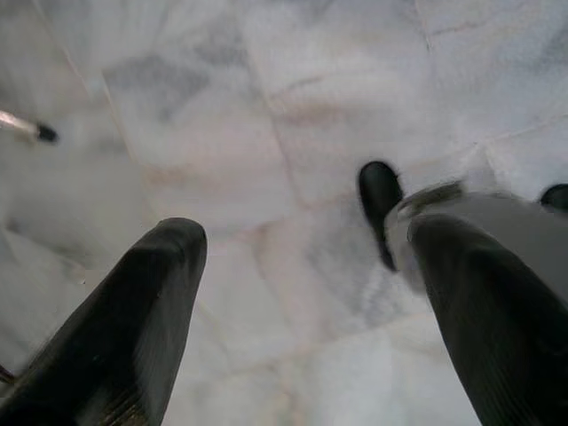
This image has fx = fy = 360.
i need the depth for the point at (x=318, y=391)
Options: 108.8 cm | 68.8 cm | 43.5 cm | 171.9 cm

68.8 cm

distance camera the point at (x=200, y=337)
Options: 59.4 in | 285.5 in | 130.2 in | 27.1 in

27.1 in

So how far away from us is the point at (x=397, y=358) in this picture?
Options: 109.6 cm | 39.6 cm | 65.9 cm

65.9 cm

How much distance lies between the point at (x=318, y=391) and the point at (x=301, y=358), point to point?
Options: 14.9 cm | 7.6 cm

7.6 cm

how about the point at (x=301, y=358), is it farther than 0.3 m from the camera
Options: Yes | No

Yes

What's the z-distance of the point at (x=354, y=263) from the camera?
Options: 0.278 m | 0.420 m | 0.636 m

0.636 m

